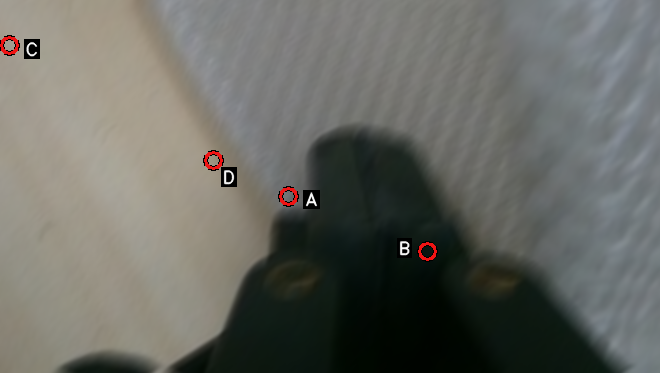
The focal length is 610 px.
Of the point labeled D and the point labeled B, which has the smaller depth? point labeled B
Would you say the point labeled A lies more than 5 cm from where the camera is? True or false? True.
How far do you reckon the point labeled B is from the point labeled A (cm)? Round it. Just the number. 5
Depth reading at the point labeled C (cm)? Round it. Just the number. 11
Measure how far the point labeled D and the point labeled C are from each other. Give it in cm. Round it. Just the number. 5
